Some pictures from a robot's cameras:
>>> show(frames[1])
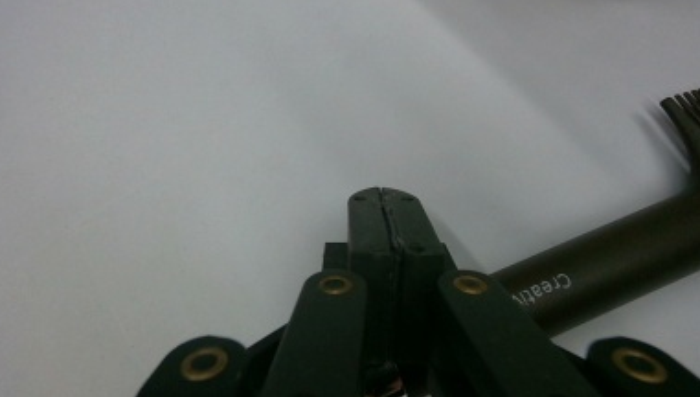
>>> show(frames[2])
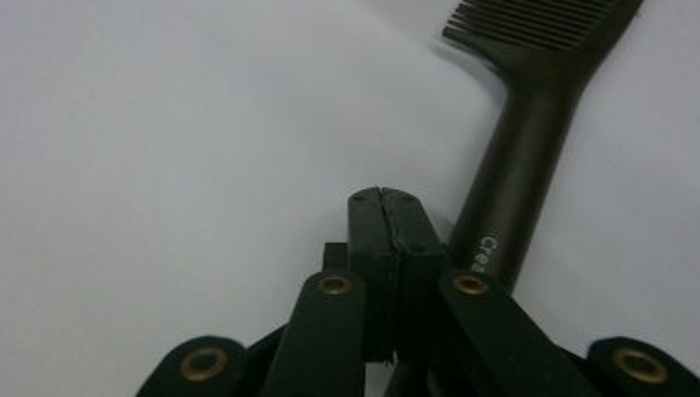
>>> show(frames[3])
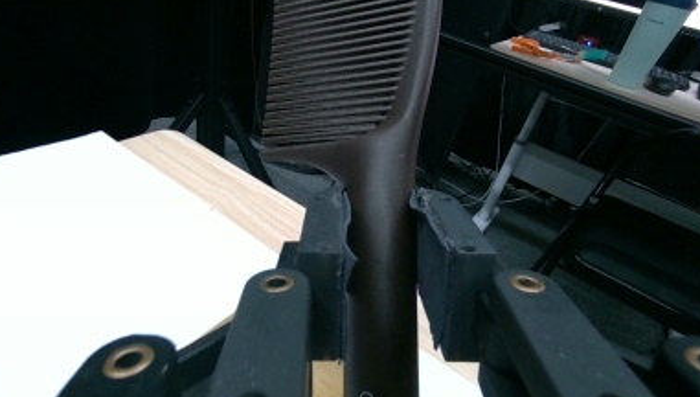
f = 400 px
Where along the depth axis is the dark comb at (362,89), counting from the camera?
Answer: 10.3 cm
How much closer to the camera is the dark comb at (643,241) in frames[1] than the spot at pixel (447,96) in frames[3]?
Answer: 142.8 cm
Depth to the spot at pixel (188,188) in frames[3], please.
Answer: 45.3 cm
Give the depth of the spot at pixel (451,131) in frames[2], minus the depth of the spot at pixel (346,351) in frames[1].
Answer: 6.9 cm
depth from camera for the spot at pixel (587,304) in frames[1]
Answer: 8.4 cm
